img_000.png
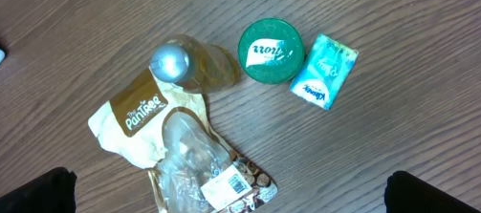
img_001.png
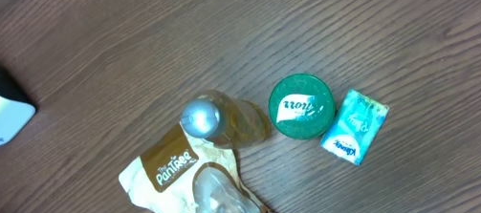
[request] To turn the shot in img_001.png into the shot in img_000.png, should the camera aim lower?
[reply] Yes.
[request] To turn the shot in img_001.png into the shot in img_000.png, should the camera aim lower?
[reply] Yes.
